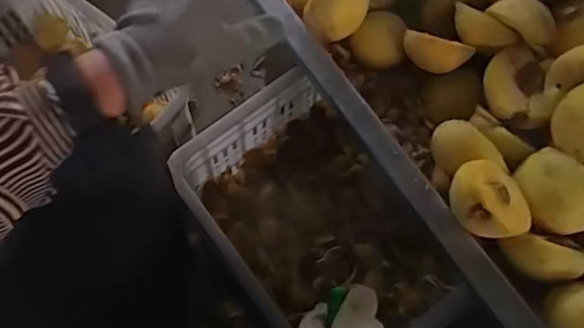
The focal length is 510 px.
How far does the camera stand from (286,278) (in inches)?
26.60

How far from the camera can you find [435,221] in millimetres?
444

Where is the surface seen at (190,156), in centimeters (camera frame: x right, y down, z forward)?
(-13.1, -0.9, 65.1)

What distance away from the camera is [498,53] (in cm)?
52.5

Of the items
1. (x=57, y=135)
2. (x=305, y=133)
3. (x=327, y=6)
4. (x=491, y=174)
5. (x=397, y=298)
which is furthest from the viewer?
(x=305, y=133)

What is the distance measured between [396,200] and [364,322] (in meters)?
0.34

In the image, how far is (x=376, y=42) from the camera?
541 millimetres

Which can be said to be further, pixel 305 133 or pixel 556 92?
pixel 305 133

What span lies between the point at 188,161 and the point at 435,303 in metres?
0.39

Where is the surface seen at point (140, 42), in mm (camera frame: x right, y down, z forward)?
(-110, -88, 365)

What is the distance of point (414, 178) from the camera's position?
1.501 feet

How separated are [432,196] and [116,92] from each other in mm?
279

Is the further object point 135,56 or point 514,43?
point 514,43

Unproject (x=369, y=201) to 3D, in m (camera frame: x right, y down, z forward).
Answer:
(0.107, 0.053, 0.737)

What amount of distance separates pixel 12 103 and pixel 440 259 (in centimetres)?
61.4

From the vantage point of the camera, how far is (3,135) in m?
0.32

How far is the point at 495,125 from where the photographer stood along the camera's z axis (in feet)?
1.61

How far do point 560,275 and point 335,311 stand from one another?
185 millimetres

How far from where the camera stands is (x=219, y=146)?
676 mm

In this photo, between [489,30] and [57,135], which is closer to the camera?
[57,135]

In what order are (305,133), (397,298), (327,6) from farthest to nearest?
(305,133) → (397,298) → (327,6)

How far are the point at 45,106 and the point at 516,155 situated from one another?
1.315ft

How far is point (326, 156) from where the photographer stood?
0.78 m
